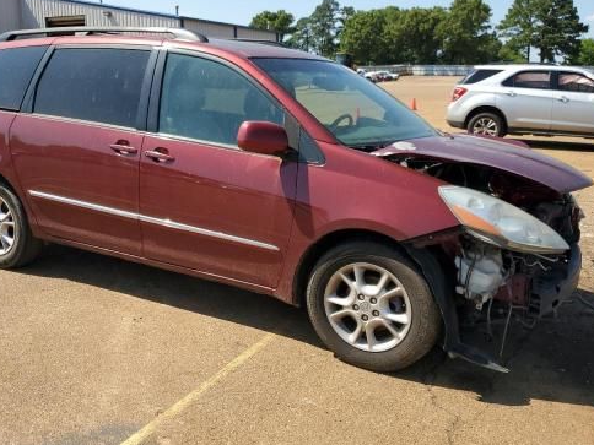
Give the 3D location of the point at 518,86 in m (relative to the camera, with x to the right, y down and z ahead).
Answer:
(4.53, -2.78, 13.23)

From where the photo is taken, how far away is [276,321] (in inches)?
167

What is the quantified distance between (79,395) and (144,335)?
0.76 metres

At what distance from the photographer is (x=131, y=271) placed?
511 cm

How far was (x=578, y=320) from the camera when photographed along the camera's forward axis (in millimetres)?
4357

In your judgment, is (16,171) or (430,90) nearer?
(16,171)

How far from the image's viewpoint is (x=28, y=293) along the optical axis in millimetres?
4553

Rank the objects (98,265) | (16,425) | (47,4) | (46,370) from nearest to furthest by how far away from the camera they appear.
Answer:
1. (16,425)
2. (46,370)
3. (98,265)
4. (47,4)

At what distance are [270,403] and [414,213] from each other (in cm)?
123

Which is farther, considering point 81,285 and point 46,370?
point 81,285

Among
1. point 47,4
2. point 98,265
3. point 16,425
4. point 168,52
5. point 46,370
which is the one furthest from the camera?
point 47,4

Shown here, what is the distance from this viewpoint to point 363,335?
11.8ft

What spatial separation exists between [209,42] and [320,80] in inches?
31.1

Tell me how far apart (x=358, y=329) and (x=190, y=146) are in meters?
1.51

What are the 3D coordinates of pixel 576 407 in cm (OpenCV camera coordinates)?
(143, 95, 330)

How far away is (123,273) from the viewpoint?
505cm

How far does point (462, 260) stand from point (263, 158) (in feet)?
4.11

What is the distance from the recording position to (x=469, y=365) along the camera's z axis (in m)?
3.74

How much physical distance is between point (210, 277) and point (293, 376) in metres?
0.91

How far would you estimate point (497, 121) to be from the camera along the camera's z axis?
13.4m

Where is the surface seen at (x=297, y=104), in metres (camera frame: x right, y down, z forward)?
(0.00, -0.69, 3.76)

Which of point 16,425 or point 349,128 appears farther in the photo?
point 349,128

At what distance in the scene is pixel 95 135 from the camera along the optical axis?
14.0 feet
